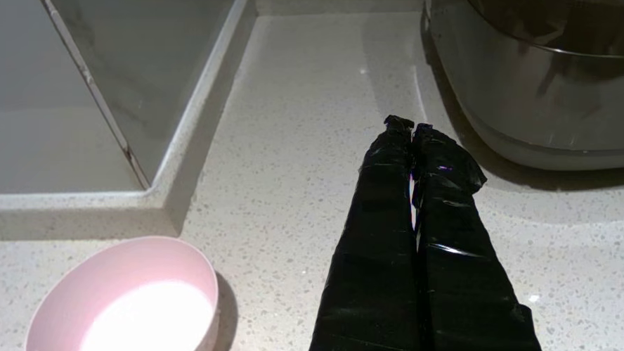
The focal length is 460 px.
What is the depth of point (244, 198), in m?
0.411
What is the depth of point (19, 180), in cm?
33.4
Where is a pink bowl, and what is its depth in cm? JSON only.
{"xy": [124, 321], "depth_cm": 32.4}
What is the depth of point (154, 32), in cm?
36.0
